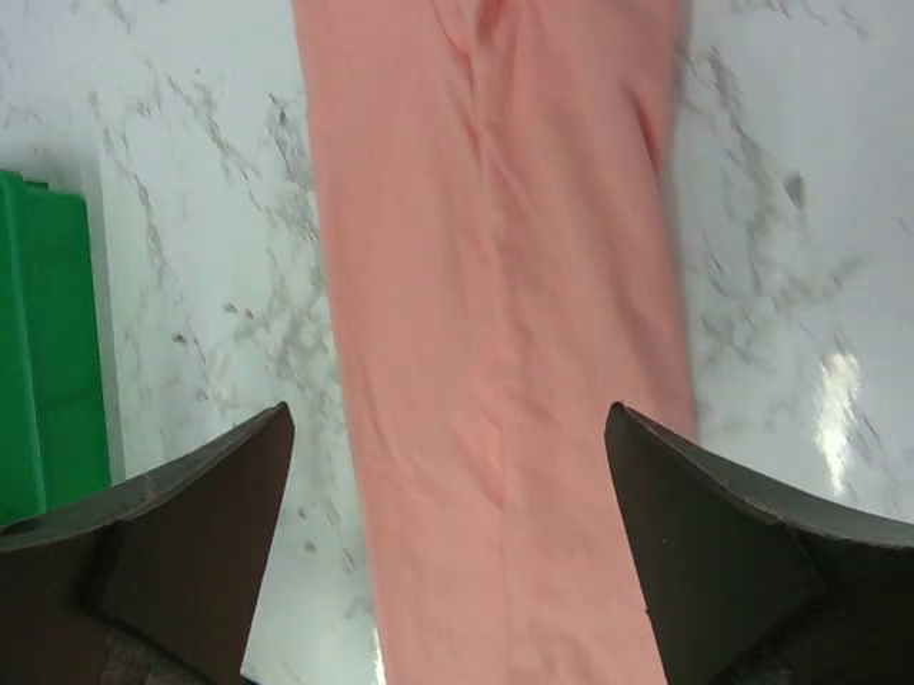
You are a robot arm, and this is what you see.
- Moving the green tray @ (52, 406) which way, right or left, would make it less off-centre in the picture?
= right
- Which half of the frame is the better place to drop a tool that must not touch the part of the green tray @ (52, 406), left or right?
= right
